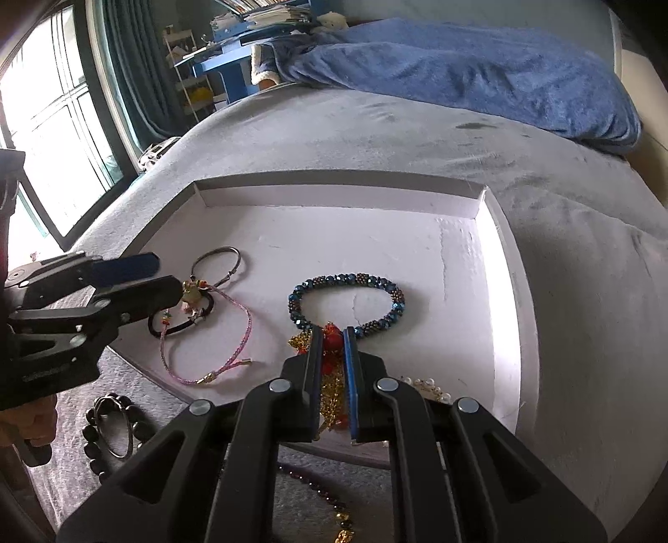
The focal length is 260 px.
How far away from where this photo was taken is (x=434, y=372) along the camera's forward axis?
0.392 ft

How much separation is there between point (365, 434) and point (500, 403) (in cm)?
8.1

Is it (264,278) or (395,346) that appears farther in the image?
(264,278)

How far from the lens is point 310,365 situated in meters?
0.091

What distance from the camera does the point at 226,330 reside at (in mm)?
155

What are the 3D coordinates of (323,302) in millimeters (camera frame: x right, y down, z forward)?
(-4, 18, 159)

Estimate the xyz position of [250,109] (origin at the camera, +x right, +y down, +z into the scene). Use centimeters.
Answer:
(-20.8, -42.8, 54.5)

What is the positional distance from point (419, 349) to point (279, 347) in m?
0.079

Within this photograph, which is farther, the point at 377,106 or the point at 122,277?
the point at 377,106

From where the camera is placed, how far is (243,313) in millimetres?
162

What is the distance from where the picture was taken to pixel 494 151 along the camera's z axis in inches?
11.65

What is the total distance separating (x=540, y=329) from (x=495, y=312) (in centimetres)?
4.0

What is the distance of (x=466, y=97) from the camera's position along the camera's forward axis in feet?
1.749

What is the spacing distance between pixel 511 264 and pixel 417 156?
22.0 centimetres

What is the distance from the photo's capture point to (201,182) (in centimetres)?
24.0

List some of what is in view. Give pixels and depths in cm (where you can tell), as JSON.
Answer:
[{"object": "black hair tie", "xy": [169, 331]}, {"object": "shallow white box", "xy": [334, 196], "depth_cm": 21.4}, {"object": "dark bead necklace", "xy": [329, 497]}, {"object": "pink cord bracelet", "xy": [246, 309]}, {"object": "blue beaded bracelet", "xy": [346, 278]}, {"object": "silver bangle", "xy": [225, 249]}]

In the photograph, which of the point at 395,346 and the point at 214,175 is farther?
the point at 214,175

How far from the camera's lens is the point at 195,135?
464mm
